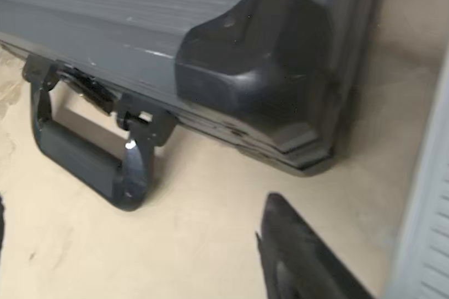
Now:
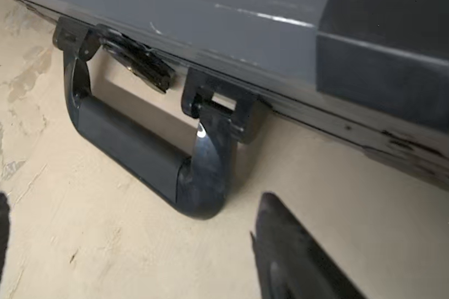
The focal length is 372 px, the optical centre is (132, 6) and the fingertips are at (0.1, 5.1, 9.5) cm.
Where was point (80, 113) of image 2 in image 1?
[42, 135]
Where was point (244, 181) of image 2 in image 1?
[162, 179]
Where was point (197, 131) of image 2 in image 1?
[128, 141]
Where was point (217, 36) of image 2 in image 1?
[127, 65]
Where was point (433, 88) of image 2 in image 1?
[223, 91]
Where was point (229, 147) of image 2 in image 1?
[148, 150]
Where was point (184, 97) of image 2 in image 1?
[118, 114]
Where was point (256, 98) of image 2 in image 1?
[165, 112]
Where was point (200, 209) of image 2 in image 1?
[130, 202]
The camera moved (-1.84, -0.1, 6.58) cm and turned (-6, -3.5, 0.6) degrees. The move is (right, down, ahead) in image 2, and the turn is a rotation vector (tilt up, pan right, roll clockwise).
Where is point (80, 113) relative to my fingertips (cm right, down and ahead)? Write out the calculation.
Match in image 1: (42, 135)
Lens distortion: small, but non-square pixels can throw off triangulation
Depth by eye ≈ 24.8 cm
Right of the camera ≈ -3.4 cm
Down from the camera ≈ 6.7 cm
From the fingertips = (right, down, depth) - fingertips = (-3.4, 6.7, 24.8) - (0.1, 5.1, 9.5) = (-3.5, 1.6, 15.3) cm
Is that point where the fingertips would close? no
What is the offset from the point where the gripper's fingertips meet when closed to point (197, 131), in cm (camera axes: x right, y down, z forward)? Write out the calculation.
Match in image 1: (128, 141)
Lens distortion: small
With the camera's turn undone = (128, 141) rotated by (6, 3.5, -0.6) degrees = (152, 98)
Disparity in x = 152 - 197 = -45 px
Pixels from centre = 152 - 132 = 20 px
Depth = (focal length * move right - pixels from centre * move ahead) / disparity = (372 * (-1.84) - 20 * 6.58) / (-45) = (-684.48 - 131.6) / (-45) = -816.08 / (-45) = 18.1 cm
Right of the camera ≈ 3.2 cm
Down from the camera ≈ 5.7 cm
From the fingertips = (right, down, depth) - fingertips = (3.2, 5.7, 18.1) - (0.1, 5.1, 9.5) = (3.1, 0.6, 8.6) cm
Is that point where the fingertips would close? no
